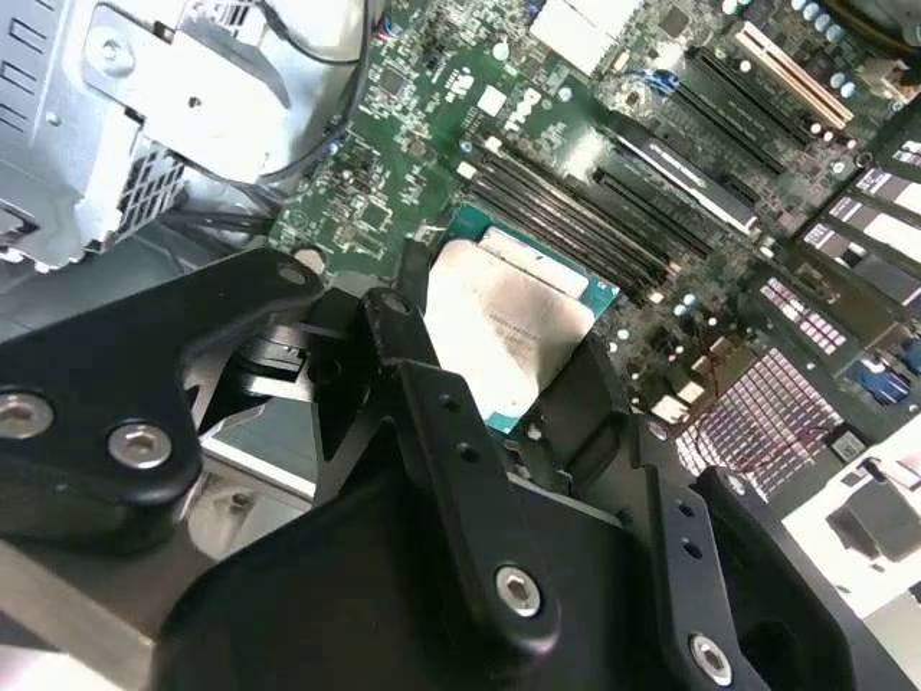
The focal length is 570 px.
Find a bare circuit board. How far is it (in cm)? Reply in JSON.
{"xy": [465, 79], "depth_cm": 32.5}
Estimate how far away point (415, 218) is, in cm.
36.5
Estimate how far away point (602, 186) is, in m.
0.35
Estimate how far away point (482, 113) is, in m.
0.33
